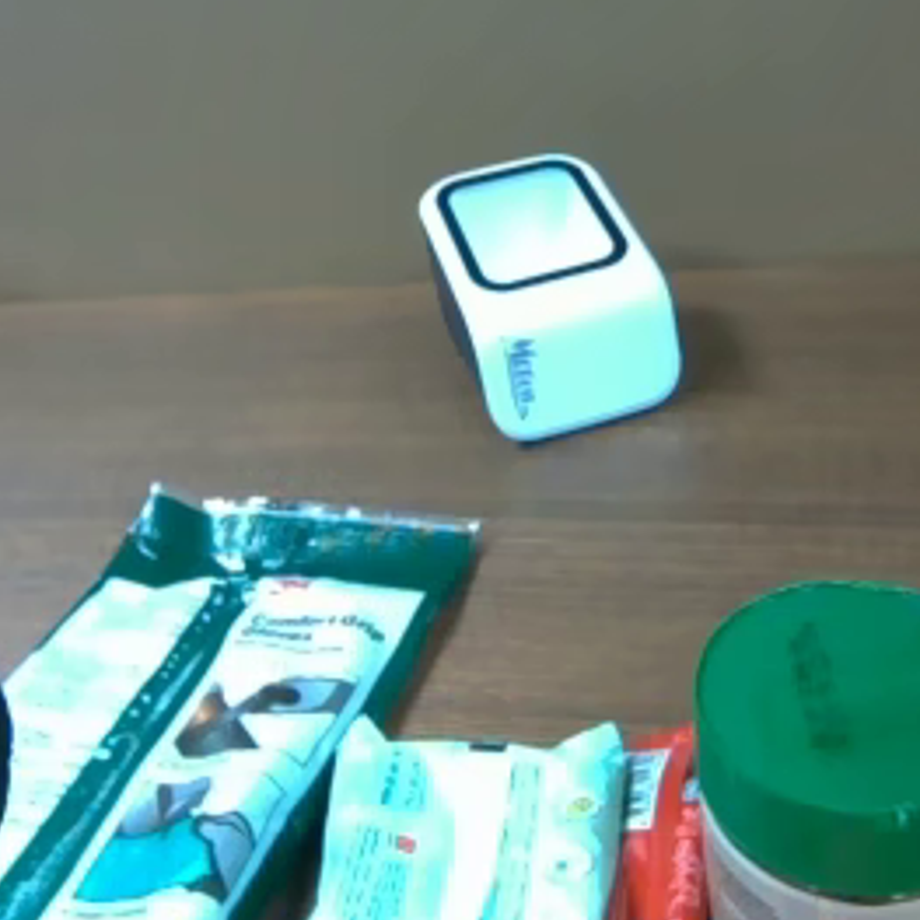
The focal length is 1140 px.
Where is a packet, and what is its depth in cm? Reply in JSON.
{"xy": [470, 823], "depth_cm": 28.5}
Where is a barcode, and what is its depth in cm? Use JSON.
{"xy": [648, 764], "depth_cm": 30.8}
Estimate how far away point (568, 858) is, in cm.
27.5
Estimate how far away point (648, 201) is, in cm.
62.7
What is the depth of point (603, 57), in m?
0.59
